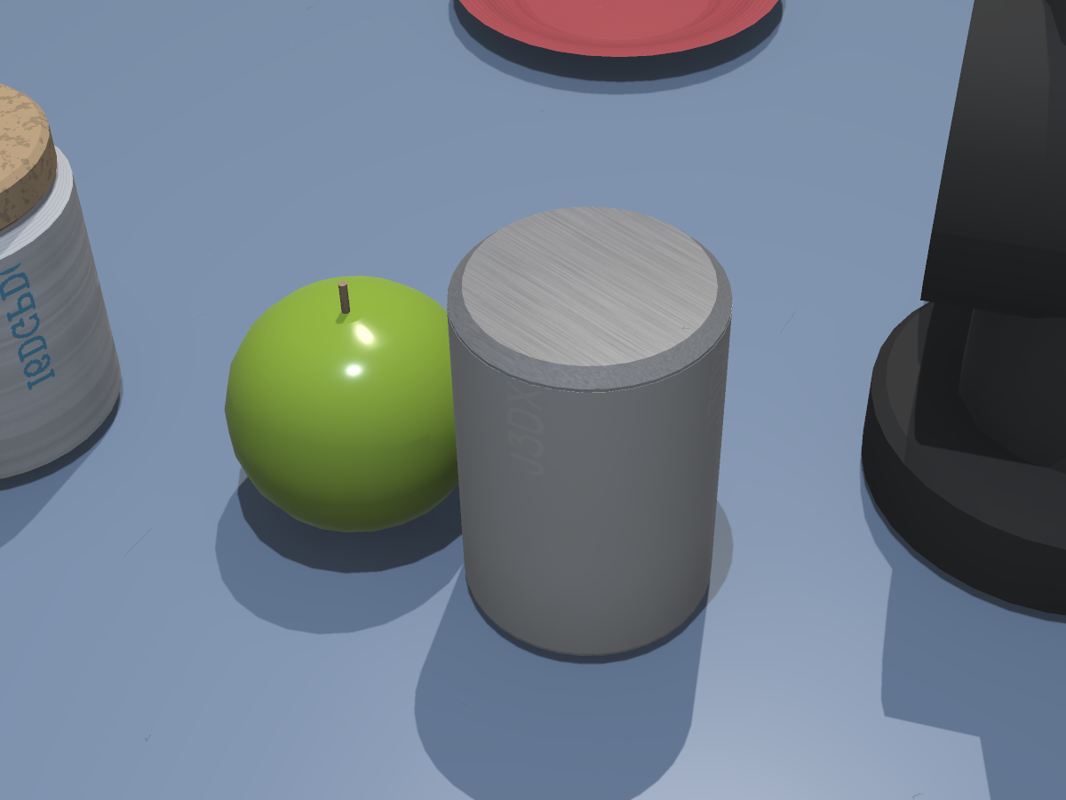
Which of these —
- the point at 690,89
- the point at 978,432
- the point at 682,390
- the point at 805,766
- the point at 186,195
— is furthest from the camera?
the point at 690,89

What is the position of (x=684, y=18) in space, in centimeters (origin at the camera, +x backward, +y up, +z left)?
(-73.8, 16.8, -6.7)

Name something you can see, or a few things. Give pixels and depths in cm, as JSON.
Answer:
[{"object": "can", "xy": [588, 425], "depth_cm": 41.5}]

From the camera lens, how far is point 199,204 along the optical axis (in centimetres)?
64.8

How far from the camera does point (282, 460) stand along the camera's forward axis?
477 mm

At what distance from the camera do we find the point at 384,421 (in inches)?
18.54

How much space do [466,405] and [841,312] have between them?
0.669ft

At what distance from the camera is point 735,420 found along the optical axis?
55.3 cm

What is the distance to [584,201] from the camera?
0.645m

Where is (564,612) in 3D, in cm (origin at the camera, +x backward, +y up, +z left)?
(-46.4, -5.9, -0.9)

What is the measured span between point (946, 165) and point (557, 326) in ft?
0.345

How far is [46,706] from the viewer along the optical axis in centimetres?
47.1

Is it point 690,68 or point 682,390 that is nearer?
point 682,390

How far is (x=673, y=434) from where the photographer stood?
0.426 m

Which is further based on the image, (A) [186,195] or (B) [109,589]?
(A) [186,195]

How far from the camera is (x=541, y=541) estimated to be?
1.467 ft

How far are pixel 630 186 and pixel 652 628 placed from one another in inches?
9.10

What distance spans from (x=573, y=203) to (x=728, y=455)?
0.148 meters
